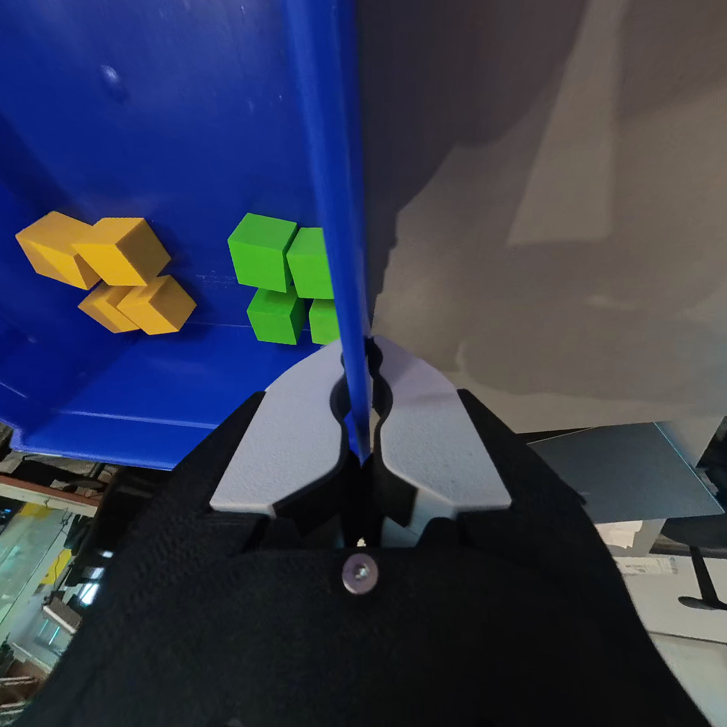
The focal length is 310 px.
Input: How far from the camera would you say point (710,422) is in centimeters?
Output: 28.7
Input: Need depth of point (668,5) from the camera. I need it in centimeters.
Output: 8.6
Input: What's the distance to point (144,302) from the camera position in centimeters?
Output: 17.5
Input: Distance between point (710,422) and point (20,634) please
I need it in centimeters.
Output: 735.8
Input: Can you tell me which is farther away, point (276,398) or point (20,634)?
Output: point (20,634)
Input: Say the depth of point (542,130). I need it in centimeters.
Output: 11.1
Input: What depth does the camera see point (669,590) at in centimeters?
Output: 290.9
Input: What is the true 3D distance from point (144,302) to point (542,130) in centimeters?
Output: 20.8
